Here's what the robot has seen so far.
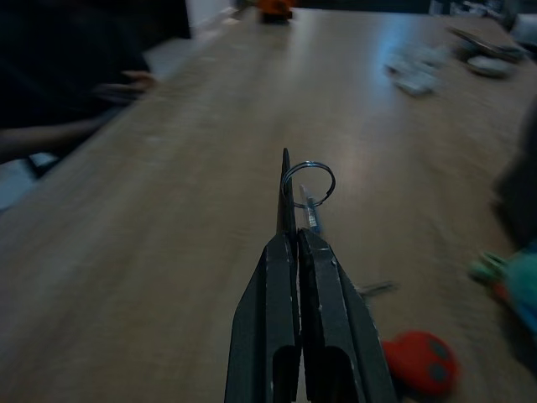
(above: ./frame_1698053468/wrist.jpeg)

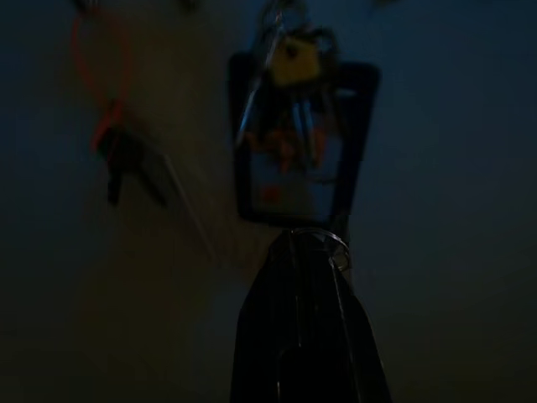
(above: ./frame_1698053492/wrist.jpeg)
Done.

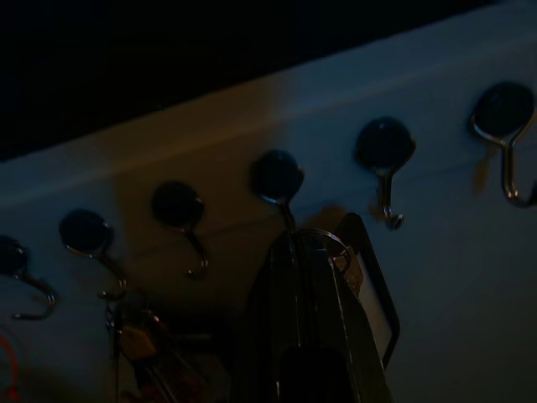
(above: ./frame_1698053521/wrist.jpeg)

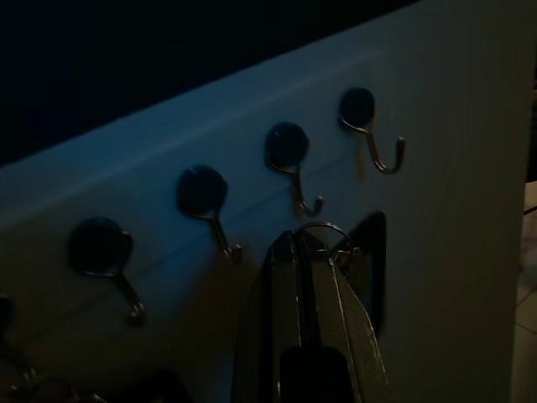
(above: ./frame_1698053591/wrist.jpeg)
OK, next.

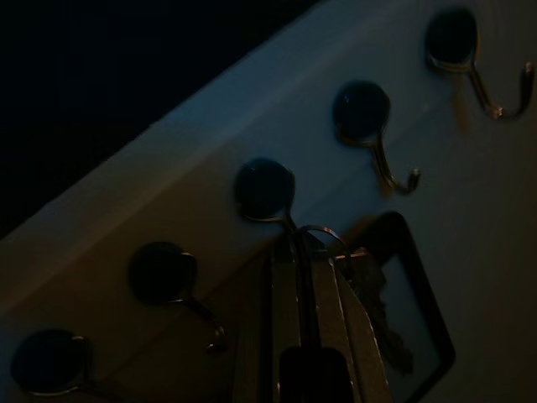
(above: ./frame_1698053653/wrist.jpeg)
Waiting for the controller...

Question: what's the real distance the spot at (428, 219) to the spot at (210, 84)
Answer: 9.5 cm.

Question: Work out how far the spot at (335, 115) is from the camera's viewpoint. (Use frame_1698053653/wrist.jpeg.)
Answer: 10.9 cm.

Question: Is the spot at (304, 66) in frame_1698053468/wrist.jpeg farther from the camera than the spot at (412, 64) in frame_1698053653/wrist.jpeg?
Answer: Yes.

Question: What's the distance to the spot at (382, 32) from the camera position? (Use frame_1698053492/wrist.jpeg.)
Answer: 14.6 cm.

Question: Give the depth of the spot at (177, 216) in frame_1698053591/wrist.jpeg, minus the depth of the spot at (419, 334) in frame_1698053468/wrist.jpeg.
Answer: -11.2 cm.

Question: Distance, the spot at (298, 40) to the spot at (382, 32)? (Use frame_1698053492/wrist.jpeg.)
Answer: 4.1 cm.

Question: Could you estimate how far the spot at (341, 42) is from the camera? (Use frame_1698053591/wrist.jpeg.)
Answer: 14.8 cm.

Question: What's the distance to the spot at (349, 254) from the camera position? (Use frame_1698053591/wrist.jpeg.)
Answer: 15.6 cm.

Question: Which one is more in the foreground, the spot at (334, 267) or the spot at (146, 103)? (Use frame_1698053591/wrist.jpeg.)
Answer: The spot at (334, 267).

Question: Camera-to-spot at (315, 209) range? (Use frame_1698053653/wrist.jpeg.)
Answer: 11.5 cm.

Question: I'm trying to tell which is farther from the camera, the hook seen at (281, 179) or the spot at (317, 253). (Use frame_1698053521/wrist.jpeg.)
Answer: The hook seen at (281, 179).

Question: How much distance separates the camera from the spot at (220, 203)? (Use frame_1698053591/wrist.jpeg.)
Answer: 12.6 cm.

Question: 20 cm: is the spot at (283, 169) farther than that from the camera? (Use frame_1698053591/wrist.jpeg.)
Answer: No.

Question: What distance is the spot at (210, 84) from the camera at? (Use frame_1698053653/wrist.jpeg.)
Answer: 10.0 cm.

